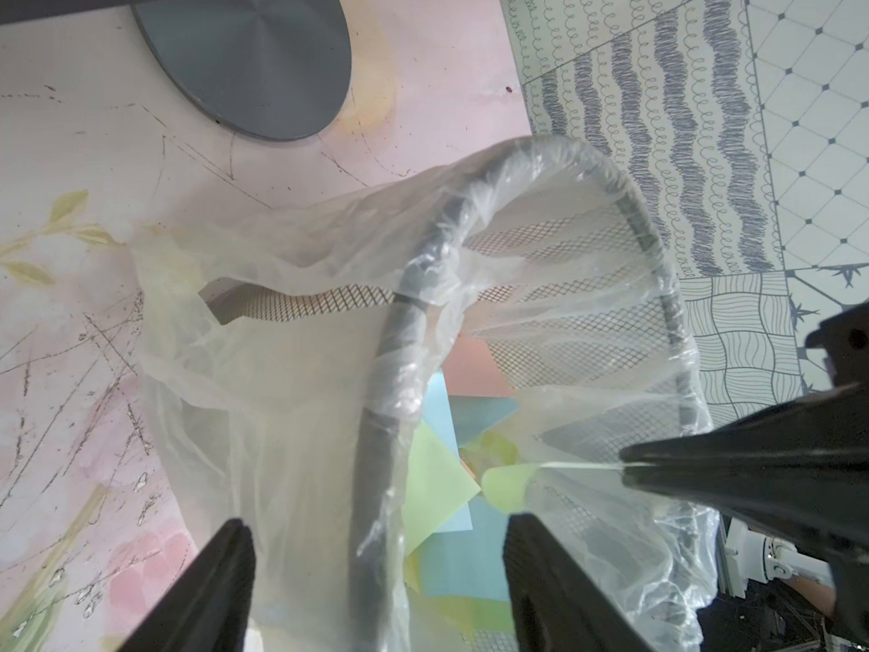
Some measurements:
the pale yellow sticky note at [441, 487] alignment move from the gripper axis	Right by 1.2 in, down by 3.5 in.
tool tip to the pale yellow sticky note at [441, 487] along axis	3.5 in.
